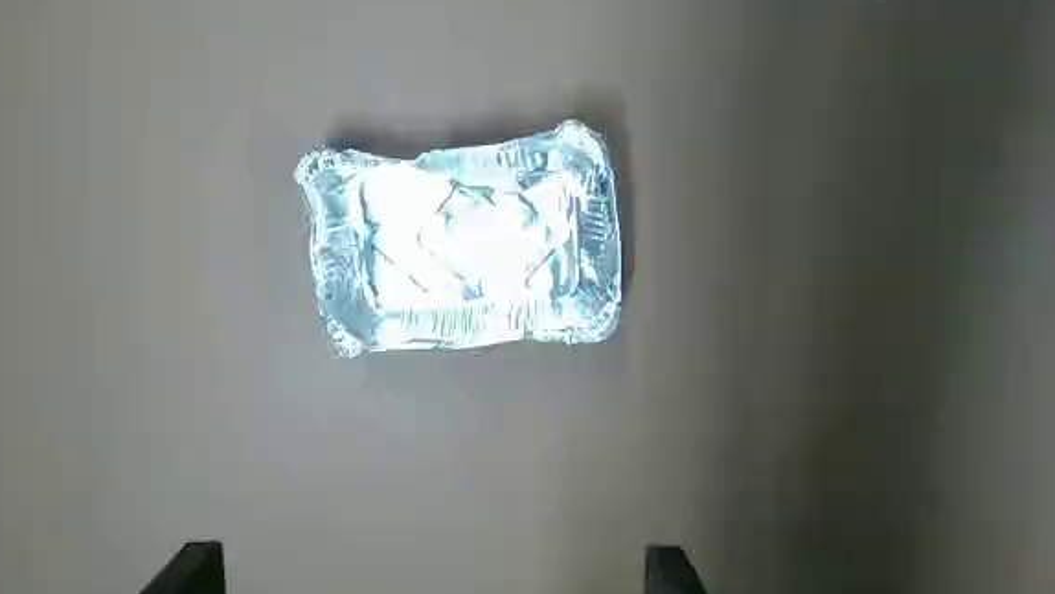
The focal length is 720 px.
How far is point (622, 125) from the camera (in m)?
0.53
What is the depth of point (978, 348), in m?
0.55
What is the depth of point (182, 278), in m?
0.59
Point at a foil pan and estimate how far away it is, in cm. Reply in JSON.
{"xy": [480, 245], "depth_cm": 54.6}
